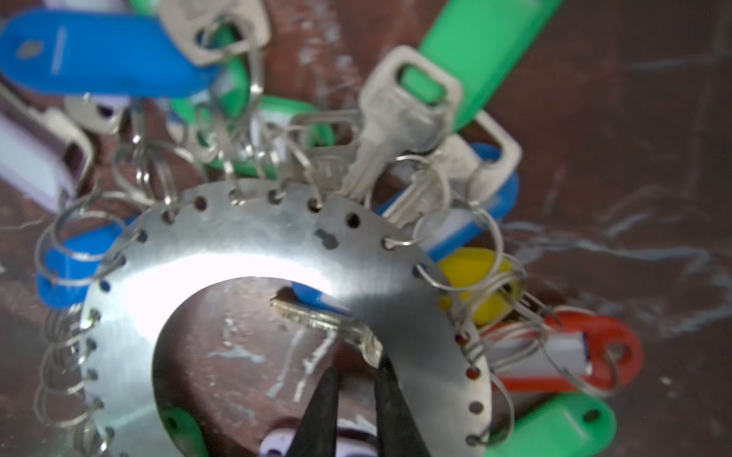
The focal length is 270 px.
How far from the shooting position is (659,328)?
0.09 meters

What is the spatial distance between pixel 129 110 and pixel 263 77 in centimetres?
4.5

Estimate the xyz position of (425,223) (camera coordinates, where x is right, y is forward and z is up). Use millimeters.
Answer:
(17, 79, 1)

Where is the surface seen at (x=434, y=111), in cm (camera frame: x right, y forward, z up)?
(1.8, 7.3, 2.9)

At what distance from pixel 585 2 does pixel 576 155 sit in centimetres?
3.5

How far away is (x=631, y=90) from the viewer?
7.4 centimetres

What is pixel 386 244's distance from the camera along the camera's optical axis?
78mm

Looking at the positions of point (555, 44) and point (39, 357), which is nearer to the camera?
point (555, 44)

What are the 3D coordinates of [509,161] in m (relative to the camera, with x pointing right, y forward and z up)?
(0.038, 0.074, 0.017)

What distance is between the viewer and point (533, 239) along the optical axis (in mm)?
83

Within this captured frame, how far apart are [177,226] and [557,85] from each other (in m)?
0.11

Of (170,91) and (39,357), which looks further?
(39,357)

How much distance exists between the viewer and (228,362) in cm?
10.1

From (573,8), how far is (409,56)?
0.04 m

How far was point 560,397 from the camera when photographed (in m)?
0.09

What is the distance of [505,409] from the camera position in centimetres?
9.3

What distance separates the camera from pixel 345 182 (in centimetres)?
7.8

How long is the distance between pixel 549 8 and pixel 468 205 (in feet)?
0.16

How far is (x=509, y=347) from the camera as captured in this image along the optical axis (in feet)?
0.28

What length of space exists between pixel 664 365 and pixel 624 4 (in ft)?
0.32
